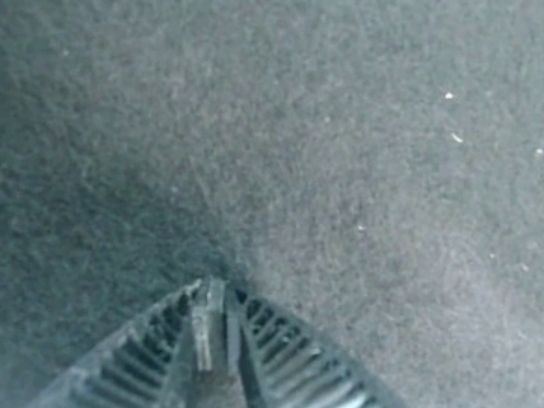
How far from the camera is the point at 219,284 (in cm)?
11.2

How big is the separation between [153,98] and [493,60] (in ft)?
0.219

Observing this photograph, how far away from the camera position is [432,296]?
0.390 ft

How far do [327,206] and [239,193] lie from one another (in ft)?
0.058

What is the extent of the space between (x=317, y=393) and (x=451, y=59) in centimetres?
6.8

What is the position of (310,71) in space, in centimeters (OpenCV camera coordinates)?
(0.7, -2.5, 10.9)

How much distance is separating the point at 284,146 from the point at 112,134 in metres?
0.032

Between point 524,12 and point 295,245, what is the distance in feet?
0.210

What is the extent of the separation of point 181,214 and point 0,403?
5.0cm

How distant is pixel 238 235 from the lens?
0.369ft

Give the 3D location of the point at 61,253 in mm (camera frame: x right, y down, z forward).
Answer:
(-39, 9, 106)

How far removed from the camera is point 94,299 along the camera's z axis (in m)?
0.108

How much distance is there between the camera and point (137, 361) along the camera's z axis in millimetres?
94

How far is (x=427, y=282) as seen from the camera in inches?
4.66

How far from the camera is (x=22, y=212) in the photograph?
0.105 metres

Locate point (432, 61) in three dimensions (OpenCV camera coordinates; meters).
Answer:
(0.031, -0.028, 0.112)

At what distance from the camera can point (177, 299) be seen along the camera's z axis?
0.348 feet

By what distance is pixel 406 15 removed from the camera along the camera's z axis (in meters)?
0.110
